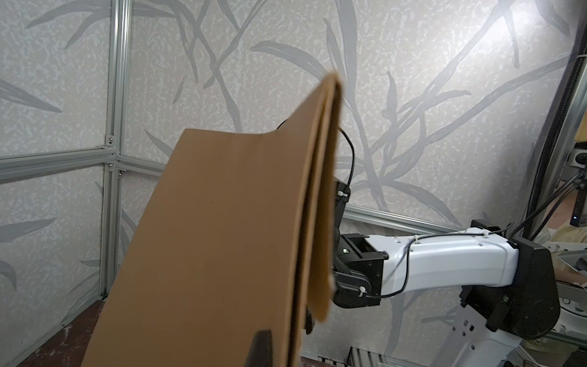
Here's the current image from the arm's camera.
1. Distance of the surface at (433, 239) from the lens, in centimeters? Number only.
37.7
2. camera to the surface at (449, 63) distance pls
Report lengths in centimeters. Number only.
65.7
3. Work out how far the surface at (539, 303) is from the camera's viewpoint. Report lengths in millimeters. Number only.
371
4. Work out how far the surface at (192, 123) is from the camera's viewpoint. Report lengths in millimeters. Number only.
716
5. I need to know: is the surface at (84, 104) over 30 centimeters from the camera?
Yes.
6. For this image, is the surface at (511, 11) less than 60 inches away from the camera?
Yes.
